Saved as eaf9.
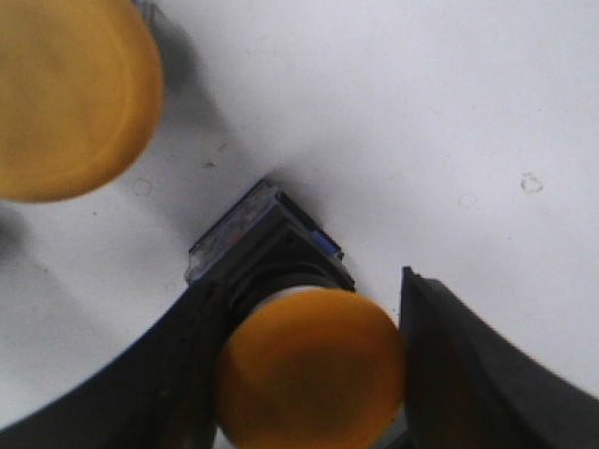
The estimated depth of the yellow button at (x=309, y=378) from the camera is 4.2 inches.
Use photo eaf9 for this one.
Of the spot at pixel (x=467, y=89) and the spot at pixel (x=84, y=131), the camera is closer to the spot at pixel (x=84, y=131).
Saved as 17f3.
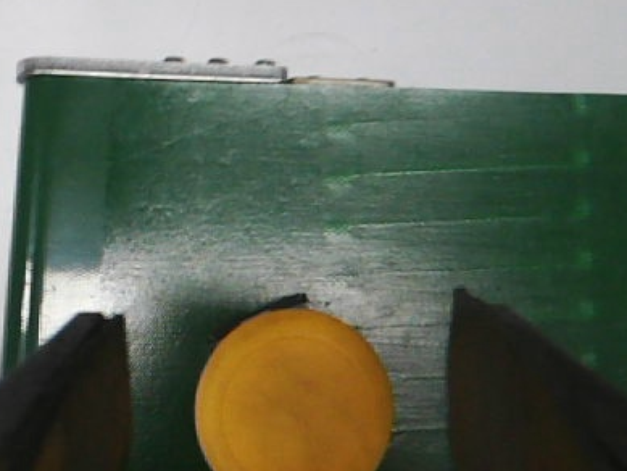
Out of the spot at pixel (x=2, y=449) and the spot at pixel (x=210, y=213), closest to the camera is the spot at pixel (x=2, y=449).
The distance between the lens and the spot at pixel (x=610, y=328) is 9.3 inches.
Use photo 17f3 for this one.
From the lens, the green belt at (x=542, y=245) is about 9.3 inches away.
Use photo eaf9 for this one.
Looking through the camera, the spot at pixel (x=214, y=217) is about 6.9 inches away.
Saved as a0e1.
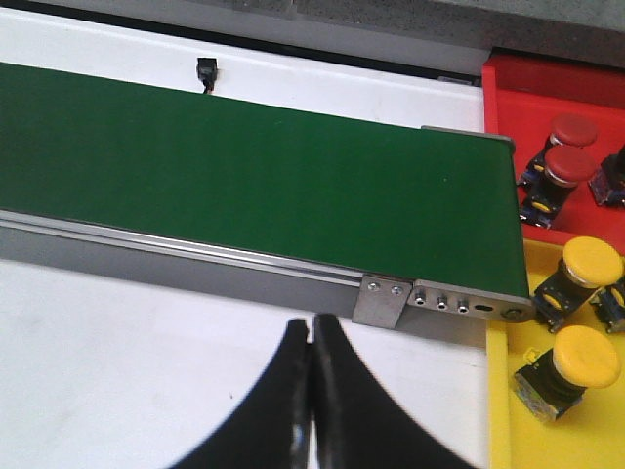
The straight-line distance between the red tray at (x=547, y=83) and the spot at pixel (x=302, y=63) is 10.8 inches.
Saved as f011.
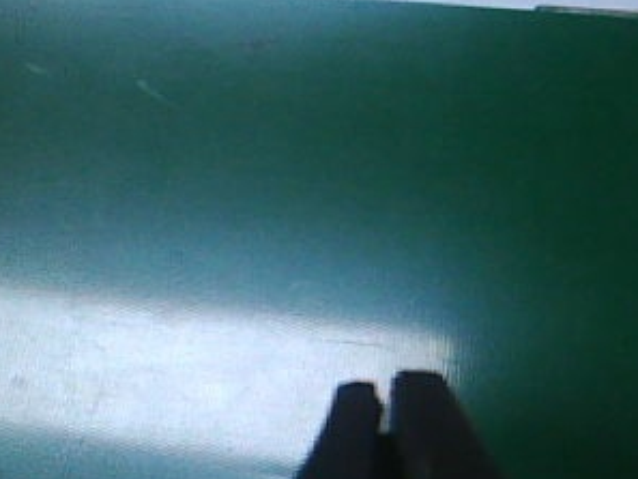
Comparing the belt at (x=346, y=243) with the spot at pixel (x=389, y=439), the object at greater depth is the belt at (x=346, y=243).
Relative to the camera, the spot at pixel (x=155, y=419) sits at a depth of 11.0 inches.
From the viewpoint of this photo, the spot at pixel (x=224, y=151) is 11.3 inches away.
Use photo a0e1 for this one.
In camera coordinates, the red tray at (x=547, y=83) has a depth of 21.0 inches.
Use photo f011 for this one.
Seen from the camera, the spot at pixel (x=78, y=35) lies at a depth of 11.7 inches.
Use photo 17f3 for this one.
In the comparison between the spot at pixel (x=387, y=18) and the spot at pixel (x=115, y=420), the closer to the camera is the spot at pixel (x=115, y=420).
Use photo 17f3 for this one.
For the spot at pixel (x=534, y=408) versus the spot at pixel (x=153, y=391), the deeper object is the spot at pixel (x=153, y=391).
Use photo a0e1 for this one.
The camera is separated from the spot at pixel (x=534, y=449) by 12.6 inches.
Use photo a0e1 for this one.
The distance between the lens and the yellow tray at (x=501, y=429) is 12.0 inches.
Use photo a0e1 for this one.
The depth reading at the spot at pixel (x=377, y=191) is 14.2 inches.
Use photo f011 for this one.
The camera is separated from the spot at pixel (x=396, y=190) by 11.1 inches.
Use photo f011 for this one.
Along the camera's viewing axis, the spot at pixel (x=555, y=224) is 10.8 inches out.
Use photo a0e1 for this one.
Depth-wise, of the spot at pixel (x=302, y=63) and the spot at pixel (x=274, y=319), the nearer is the spot at pixel (x=274, y=319).
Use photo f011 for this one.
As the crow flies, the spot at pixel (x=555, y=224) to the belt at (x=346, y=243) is 2.2 inches.
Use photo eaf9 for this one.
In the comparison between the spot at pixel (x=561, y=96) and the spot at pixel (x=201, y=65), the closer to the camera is the spot at pixel (x=201, y=65).
